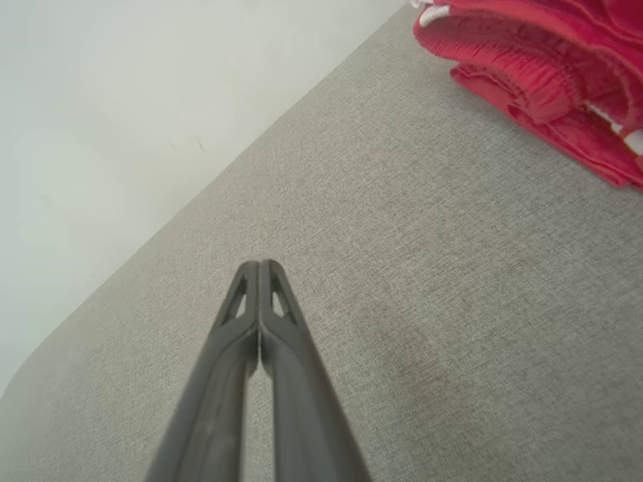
nearer to lens (pixel 310,264 / pixel 89,7): Pixel 310,264
the garment at 592,67 z-depth: 14.6 cm
Euclidean the garment at 592,67–pixel 608,20: 2.2 cm
point-to-point distance pixel 81,436–pixel 43,22: 53.8 cm
range to pixel 81,436: 27.3 cm
farther object (pixel 43,22 | pixel 608,20): Pixel 43,22
which farther pixel 72,365 vs pixel 384,434: Pixel 72,365
